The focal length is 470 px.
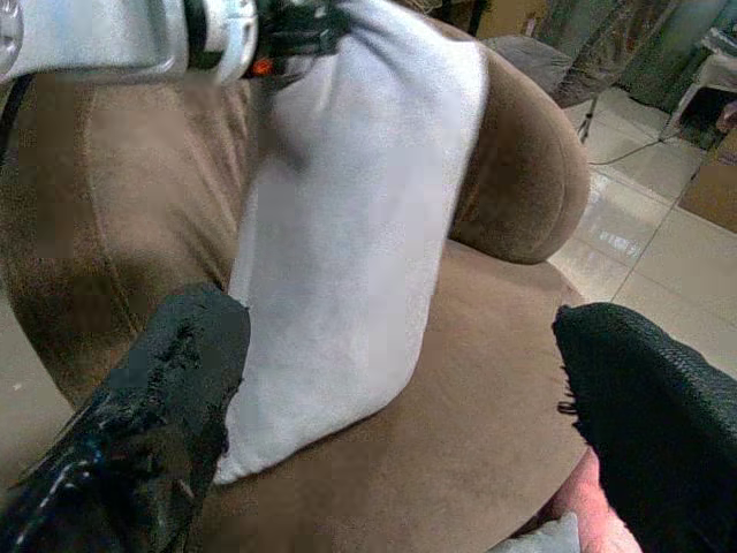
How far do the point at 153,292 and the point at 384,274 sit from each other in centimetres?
24.4

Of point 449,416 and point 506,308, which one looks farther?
point 506,308

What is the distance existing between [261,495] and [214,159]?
0.42 metres

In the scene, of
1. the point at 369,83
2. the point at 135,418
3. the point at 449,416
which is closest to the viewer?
the point at 135,418

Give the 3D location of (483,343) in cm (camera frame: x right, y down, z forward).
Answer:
(16.7, 10.3, 68.0)

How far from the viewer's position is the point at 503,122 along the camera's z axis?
78.1 centimetres

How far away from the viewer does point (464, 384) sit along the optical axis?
2.047 ft

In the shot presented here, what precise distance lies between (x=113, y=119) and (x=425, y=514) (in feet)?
1.80

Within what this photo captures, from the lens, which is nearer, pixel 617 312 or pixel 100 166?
pixel 617 312

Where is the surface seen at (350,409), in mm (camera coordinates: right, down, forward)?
(-18, 147, 505)

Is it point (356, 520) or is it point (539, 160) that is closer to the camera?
point (356, 520)

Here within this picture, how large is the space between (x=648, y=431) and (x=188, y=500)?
0.07 meters

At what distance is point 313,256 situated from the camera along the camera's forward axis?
0.41m

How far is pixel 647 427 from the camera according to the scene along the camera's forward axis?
7.4cm

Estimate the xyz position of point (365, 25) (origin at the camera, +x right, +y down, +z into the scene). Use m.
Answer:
(-0.001, -0.183, 0.348)

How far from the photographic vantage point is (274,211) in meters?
0.40

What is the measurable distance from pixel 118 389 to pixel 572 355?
81mm

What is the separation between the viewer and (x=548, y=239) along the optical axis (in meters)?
0.84

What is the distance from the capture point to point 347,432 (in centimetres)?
55.3

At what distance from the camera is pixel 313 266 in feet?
1.35

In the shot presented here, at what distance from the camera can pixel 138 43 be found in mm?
226

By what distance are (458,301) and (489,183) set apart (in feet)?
0.73

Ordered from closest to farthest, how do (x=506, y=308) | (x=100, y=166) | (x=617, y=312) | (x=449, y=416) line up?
(x=617, y=312), (x=100, y=166), (x=449, y=416), (x=506, y=308)
